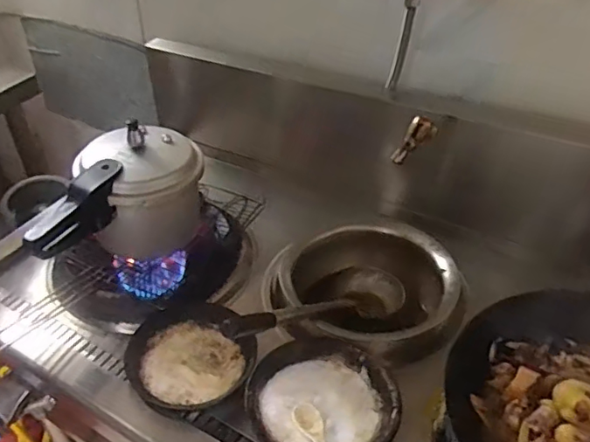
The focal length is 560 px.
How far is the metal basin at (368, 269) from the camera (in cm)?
91.0
